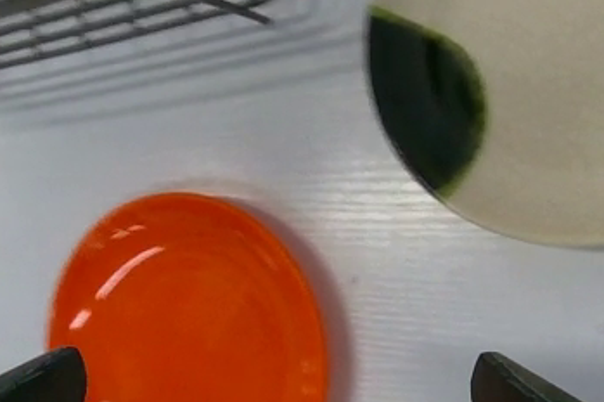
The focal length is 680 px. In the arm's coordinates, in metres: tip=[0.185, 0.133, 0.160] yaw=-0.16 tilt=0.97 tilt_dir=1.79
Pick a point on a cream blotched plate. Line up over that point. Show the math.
Cream blotched plate: pixel (603, 44)
Where the gripper would land: (455, 331)
Error right in the picture ≈ 0.055 m
Error up in the picture ≈ 0.105 m
Picture right, in the arm's axes = (cos(yaw), sin(yaw)) = (cos(-0.16), sin(-0.16)) = (0.987, -0.159)
Picture up, in the arm's axes = (-sin(yaw), cos(yaw)) = (0.159, 0.987)
Move = error right × picture right + error up × picture up = 0.055 × (0.987, -0.159) + 0.105 × (0.159, 0.987) = (0.071, 0.095) m
New position = tip + move = (0.185, 0.133) + (0.071, 0.095) = (0.256, 0.228) m
Length of the move = √(0.071² + 0.095²) = 0.119 m
Lined up before the move (within 0.02 m)? 0.119 ≥ 0.02, so no
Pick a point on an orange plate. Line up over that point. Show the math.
Orange plate: pixel (187, 311)
Where the gripper would land: (455, 331)
Error right in the picture ≈ -0.122 m
Error up in the picture ≈ 0.006 m
Picture right, in the arm's axes = (cos(yaw), sin(yaw)) = (cos(-0.16), sin(-0.16)) = (0.987, -0.159)
Picture up, in the arm's axes = (-sin(yaw), cos(yaw)) = (0.159, 0.987)
Move = error right × picture right + error up × picture up = -0.122 × (0.987, -0.159) + 0.006 × (0.159, 0.987) = (-0.119, 0.025) m
New position = tip + move = (0.185, 0.133) + (-0.119, 0.025) = (0.066, 0.158) m
Length of the move = √((-0.119)² + 0.025²) = 0.122 m
Lined up before the move (within 0.02 m)? 0.122 ≥ 0.02, so no
